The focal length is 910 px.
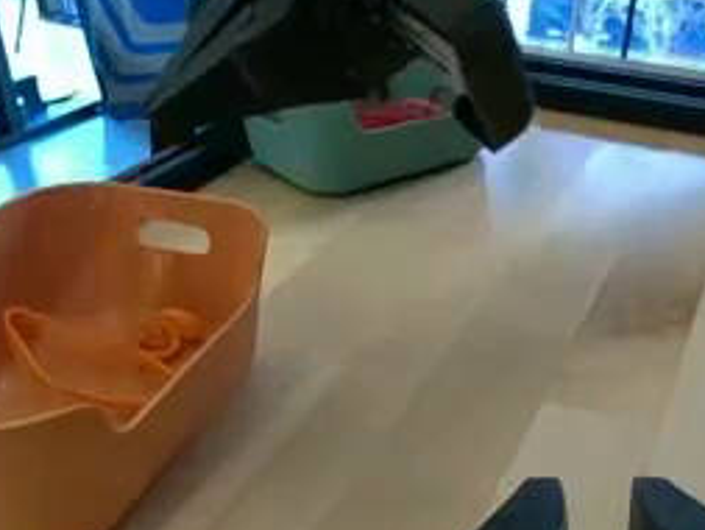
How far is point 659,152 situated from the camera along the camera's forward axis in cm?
59.0

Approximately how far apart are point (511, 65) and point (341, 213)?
23.1 centimetres

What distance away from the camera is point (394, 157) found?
1.735ft

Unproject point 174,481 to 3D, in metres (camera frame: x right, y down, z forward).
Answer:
(-0.059, 0.073, 0.311)

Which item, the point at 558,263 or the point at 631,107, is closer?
the point at 558,263

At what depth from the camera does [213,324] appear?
0.386 metres

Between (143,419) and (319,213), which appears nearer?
(143,419)

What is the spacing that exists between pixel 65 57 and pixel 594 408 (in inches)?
126.99

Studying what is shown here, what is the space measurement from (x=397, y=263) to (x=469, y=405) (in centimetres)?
12.3

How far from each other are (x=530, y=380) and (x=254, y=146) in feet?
0.884

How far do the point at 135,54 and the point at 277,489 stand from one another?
2909mm

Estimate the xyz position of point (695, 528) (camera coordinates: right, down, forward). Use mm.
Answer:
(34, 26, 84)

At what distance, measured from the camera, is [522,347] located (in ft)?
1.243

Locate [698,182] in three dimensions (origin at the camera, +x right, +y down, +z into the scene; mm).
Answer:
(213, -52, 540)

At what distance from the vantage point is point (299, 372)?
0.368 metres

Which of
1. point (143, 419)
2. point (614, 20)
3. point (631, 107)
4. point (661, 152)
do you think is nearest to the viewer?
point (143, 419)

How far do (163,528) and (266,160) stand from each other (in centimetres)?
30.0

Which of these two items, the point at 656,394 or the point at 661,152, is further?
the point at 661,152

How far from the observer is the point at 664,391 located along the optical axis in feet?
1.141

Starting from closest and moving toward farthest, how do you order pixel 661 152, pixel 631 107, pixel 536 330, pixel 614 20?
pixel 536 330
pixel 661 152
pixel 631 107
pixel 614 20

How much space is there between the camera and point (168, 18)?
3002mm

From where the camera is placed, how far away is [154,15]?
3006 mm

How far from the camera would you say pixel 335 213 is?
0.506 metres
